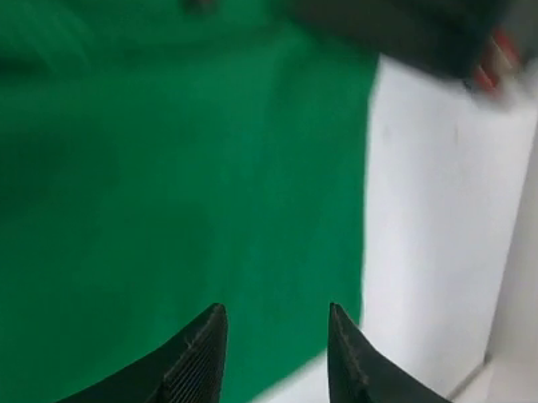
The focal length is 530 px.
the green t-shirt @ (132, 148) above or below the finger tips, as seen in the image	above
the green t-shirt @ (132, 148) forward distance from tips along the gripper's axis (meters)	0.077
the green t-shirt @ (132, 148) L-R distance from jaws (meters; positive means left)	0.057
